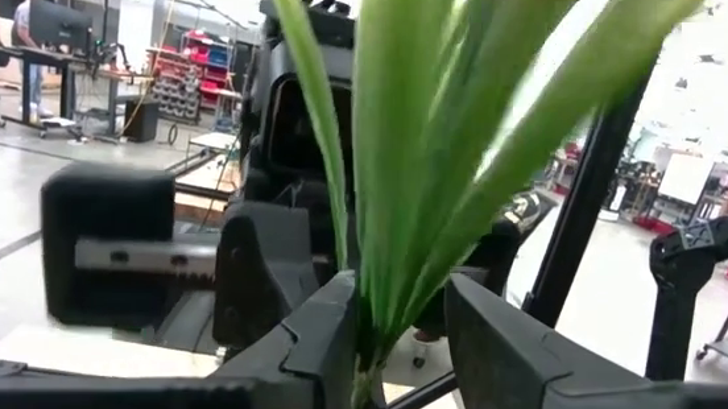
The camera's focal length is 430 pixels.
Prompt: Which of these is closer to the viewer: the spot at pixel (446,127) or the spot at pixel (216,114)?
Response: the spot at pixel (446,127)

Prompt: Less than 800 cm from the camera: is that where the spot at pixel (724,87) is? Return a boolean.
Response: true

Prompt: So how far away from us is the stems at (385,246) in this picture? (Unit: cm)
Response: 8.8 cm

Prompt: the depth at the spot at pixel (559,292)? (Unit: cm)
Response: 54.3 cm

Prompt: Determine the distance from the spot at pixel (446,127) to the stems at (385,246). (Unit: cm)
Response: 2.7 cm

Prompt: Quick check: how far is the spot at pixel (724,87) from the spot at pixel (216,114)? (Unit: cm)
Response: 542.8 cm

